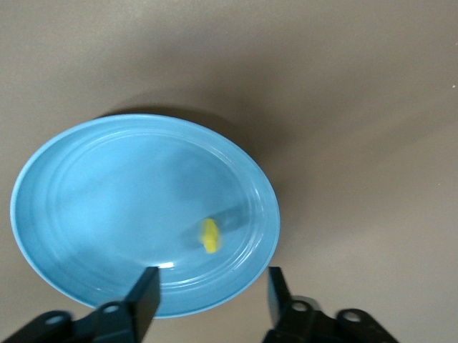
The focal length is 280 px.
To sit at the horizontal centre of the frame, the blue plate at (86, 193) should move right.
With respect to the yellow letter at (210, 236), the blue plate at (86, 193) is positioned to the left in the frame.
